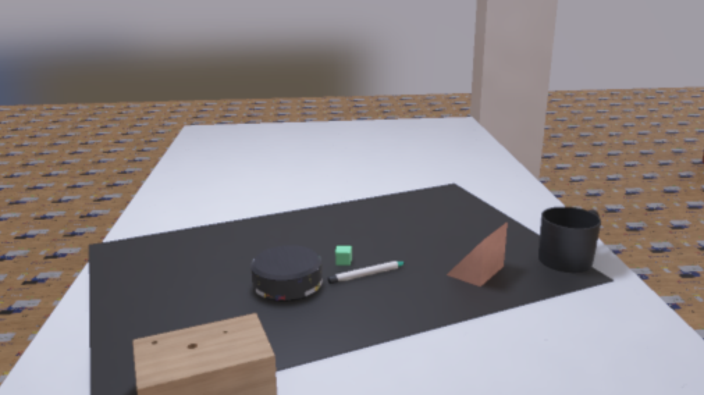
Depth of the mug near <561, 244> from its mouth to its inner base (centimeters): 6
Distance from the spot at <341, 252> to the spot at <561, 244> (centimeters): 28
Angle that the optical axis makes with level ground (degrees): 22
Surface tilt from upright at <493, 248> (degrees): 0
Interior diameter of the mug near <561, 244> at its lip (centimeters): 7
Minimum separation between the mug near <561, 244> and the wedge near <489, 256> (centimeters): 5
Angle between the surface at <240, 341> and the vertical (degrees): 90
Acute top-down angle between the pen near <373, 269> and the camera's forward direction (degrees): 67
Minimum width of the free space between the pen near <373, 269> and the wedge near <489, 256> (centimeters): 6
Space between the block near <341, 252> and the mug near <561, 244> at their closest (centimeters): 25
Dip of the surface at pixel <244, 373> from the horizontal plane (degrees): 90
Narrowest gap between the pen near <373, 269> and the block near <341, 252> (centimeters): 3
